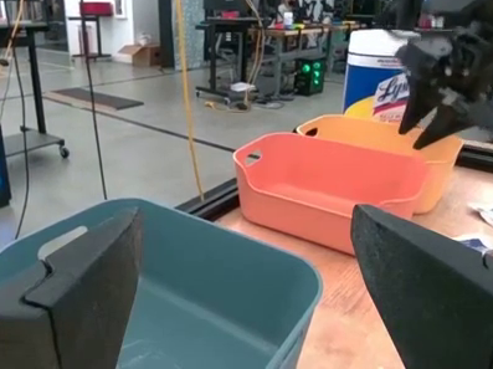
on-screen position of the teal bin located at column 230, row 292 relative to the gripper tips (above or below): below
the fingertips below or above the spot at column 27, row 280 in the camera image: above
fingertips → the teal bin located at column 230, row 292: 228 mm
